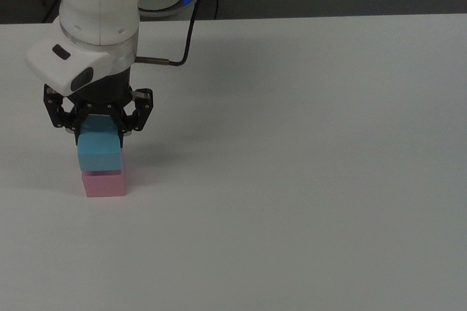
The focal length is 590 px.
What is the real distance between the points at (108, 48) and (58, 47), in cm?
5.5
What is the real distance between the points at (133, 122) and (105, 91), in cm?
10.4
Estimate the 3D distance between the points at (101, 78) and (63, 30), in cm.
6.9
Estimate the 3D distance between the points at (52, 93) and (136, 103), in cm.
10.8
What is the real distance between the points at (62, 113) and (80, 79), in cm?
16.0
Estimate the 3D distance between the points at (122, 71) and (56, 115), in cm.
13.1
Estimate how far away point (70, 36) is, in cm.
63.6
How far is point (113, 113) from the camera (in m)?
0.77
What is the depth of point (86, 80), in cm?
65.6
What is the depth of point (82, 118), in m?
0.78
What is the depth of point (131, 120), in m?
0.81
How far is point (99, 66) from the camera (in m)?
0.65
